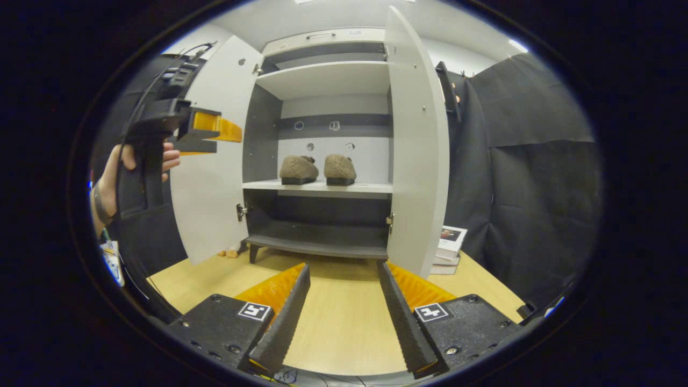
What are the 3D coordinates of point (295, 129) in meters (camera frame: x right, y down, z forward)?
(-0.222, -0.349, 0.706)

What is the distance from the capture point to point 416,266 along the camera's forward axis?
0.215 m

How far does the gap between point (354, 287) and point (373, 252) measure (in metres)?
0.133

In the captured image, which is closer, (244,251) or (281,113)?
(244,251)

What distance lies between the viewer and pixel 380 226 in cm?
63.2

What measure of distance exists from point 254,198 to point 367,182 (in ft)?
1.456

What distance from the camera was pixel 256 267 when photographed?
477 millimetres

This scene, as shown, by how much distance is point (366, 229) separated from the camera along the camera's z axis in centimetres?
59.3

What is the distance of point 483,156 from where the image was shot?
80.8 centimetres

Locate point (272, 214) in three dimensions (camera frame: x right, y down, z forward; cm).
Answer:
(-29.8, 8.0, 67.3)

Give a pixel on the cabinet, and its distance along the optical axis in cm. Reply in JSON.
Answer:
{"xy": [322, 78], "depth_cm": 49.4}

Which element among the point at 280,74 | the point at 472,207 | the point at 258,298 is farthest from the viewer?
the point at 472,207

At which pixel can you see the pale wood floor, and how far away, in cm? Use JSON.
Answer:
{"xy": [338, 322], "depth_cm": 28.7}

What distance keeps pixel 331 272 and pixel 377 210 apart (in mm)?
321

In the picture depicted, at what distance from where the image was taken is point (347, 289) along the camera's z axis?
16.28 inches

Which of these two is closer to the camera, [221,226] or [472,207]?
[221,226]

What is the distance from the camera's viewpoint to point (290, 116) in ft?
2.292

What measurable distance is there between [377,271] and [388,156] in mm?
493

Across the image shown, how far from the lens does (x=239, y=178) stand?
0.468 metres
